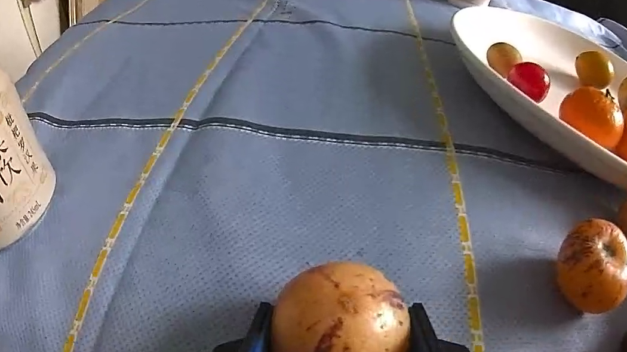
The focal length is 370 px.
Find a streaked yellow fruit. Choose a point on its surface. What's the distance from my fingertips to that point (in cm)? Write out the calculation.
Where the fingertips would meet: pixel (339, 319), depth ≈ 13.1 cm
Streaked yellow fruit: pixel (341, 330), depth ≈ 9.6 cm
Forward = object depth - fingertip depth = 9.6 - 13.1 = -3.5 cm
Right of the fingertips ≈ 0.1 cm
Down from the fingertips ≈ -0.6 cm
Total distance = √(forward² + right² + down²) = √((-3.5)² + 0.1² + (-0.6)²) = 3.6 cm
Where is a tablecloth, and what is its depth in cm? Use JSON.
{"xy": [286, 165], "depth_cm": 18.0}
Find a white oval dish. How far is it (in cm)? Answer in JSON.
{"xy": [472, 34], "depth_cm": 25.3}
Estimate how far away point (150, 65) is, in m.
0.239
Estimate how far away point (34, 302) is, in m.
0.120
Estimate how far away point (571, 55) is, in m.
0.304
